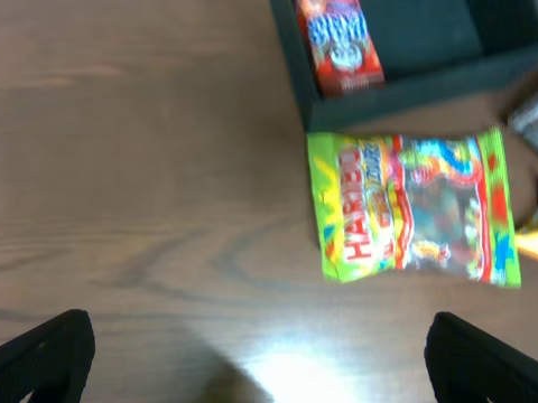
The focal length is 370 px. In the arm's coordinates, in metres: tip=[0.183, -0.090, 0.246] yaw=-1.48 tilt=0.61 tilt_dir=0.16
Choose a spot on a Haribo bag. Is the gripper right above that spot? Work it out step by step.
Haribo bag: pixel (413, 206)
Going straight down, the gripper lands at: (269, 278)
Offset right in the picture ≈ 0.125 m
Offset up in the picture ≈ 0.065 m
Picture right, in the arm's axes = (cos(yaw), sin(yaw)) = (cos(-1.48), sin(-1.48)) = (0.091, -0.996)
Picture up, in the arm's axes = (-sin(yaw), cos(yaw)) = (0.996, 0.091)
Move = offset right × picture right + offset up × picture up = 0.125 × (0.091, -0.996) + 0.065 × (0.996, 0.091) = (0.076, -0.119) m
New position = tip + move = (0.183, -0.090) + (0.076, -0.119) = (0.259, -0.209) m
Distance to move = √(0.076² + (-0.119)²) = 0.141 m
Lined up (within 0.02 m)? 0.141 ≥ 0.02, so no
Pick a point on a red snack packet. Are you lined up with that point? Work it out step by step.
Red snack packet: pixel (348, 66)
Going straight down, the gripper lands at: (269, 278)
Offset right in the picture ≈ 0.068 m
Offset up in the picture ≈ 0.185 m
Picture right, in the arm's axes = (cos(yaw), sin(yaw)) = (cos(-1.48), sin(-1.48)) = (0.091, -0.996)
Picture up, in the arm's axes = (-sin(yaw), cos(yaw)) = (0.996, 0.091)
Move = offset right × picture right + offset up × picture up = 0.068 × (0.091, -0.996) + 0.185 × (0.996, 0.091) = (0.190, -0.051) m
New position = tip + move = (0.183, -0.090) + (0.190, -0.051) = (0.373, -0.141) m
Distance to move = √(0.190² + (-0.051)²) = 0.197 m
Lined up (within 0.02 m)? 0.197 ≥ 0.02, so no
